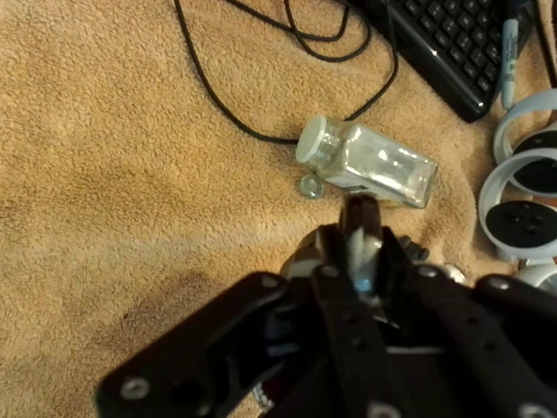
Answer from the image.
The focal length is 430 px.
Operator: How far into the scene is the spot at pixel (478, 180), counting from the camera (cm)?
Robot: 38.5
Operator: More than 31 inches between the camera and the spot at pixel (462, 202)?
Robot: Nope.
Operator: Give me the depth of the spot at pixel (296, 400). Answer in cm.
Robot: 8.3
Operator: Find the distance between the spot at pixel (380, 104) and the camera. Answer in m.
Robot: 0.350
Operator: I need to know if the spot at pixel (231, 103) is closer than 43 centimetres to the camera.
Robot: Yep.
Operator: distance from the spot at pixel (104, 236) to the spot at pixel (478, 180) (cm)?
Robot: 31.6
